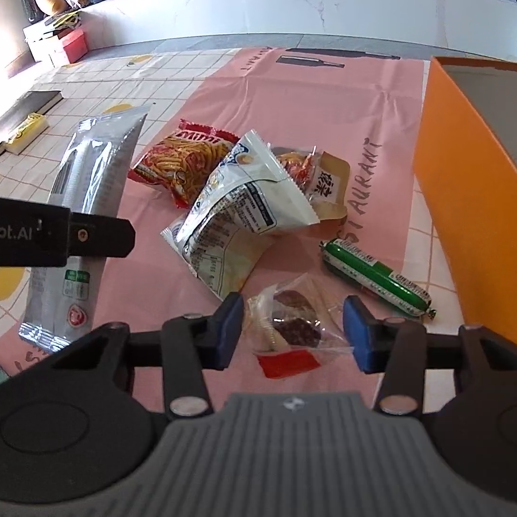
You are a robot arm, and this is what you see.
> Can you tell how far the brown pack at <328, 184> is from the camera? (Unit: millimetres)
I'd estimate 307 millimetres.
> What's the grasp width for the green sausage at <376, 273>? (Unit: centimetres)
Close to 2.0 centimetres.
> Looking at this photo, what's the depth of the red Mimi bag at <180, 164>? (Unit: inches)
It's about 11.2 inches away.
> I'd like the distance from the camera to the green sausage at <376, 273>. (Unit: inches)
9.1 inches.
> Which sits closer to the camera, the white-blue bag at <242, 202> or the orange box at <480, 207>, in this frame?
The orange box is closest.
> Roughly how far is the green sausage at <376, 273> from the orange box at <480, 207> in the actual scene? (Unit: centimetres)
I get 8.1 centimetres.
